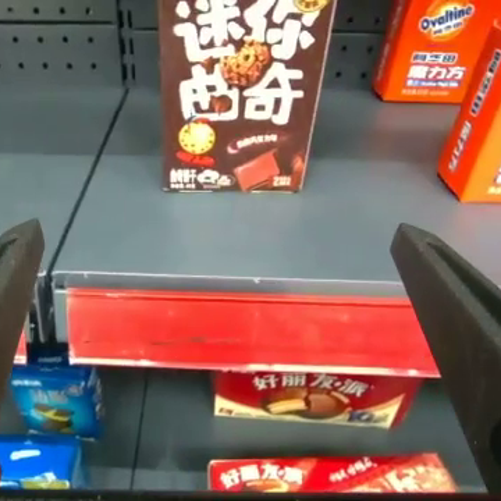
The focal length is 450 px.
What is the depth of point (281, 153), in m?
0.291
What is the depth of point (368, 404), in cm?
60.4
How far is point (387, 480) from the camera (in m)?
0.464
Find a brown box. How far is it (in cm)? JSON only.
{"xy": [241, 46], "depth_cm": 26.1}
